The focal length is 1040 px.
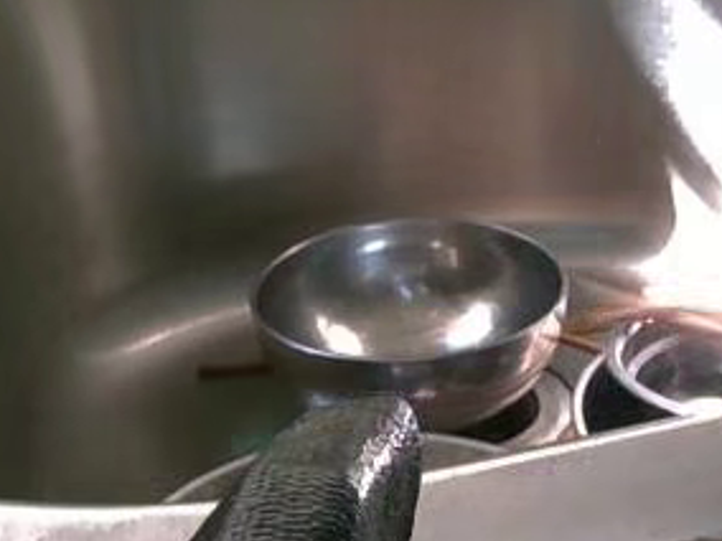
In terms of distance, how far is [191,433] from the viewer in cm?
47.1

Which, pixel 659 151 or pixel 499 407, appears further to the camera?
pixel 659 151

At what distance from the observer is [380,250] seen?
0.536m

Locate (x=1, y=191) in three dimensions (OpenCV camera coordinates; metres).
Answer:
(-0.141, -0.030, 0.441)

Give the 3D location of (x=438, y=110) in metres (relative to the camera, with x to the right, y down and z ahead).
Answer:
(0.045, -0.089, 0.586)

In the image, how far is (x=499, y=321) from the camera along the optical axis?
0.503m

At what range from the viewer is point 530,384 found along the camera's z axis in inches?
18.92

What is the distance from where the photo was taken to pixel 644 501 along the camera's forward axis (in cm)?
12.2

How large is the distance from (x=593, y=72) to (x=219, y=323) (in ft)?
0.819

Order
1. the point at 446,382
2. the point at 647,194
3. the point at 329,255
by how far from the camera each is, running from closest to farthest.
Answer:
the point at 446,382, the point at 329,255, the point at 647,194

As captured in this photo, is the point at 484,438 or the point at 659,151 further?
the point at 659,151

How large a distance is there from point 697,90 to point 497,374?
21.6cm

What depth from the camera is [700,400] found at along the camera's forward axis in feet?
1.378

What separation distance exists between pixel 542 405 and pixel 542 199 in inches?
6.51

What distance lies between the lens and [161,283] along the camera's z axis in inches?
20.78

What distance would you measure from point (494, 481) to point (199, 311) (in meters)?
0.413

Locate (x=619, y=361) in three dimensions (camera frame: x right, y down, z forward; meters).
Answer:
(0.109, 0.039, 0.424)

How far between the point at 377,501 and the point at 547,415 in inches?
15.41

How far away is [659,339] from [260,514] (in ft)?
1.291

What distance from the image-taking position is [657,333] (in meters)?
0.448

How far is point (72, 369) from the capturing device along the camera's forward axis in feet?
1.560

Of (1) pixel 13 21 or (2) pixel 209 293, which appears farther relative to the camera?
(2) pixel 209 293

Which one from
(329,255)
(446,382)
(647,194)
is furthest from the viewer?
(647,194)
